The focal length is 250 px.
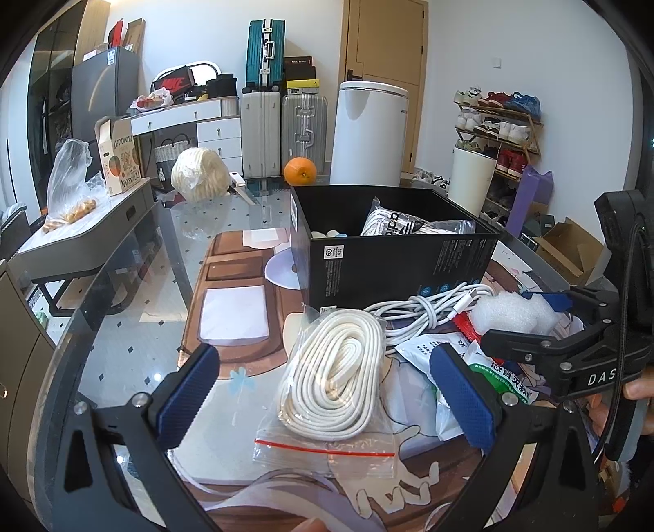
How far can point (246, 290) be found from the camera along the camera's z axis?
223 mm

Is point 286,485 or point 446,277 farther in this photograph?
point 446,277

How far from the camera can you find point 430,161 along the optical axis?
2272 mm

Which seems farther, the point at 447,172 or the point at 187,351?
the point at 447,172

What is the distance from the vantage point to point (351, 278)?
175 mm

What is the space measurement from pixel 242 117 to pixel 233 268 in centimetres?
178.3

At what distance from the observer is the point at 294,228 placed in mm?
224

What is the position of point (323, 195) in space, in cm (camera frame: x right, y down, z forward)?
(-0.3, -7.9, 25.2)

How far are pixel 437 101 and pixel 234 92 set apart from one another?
1890 millimetres

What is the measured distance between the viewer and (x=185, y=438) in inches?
4.24

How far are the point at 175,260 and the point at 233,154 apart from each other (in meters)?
1.773

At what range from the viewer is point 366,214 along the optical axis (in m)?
0.277

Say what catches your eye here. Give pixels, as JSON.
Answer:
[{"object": "rope bag", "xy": [339, 381]}]

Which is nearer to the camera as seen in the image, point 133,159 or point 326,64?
point 133,159

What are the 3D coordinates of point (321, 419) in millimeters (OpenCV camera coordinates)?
(-2, 83, 125)

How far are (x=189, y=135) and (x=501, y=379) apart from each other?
88.27 inches

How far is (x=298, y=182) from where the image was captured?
0.456 meters

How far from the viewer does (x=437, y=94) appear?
1.861 m
